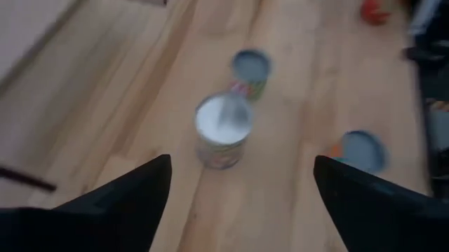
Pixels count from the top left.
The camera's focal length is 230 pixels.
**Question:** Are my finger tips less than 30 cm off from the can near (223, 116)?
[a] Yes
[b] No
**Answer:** a

